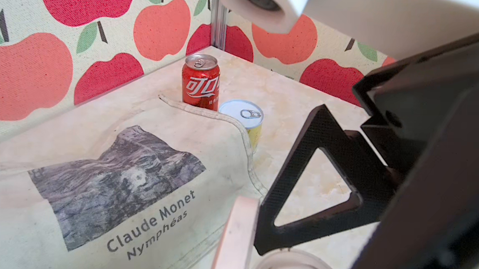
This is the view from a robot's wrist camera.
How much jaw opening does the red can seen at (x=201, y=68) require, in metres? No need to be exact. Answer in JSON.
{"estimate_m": 0.06}
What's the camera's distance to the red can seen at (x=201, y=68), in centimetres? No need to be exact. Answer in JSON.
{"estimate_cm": 45}
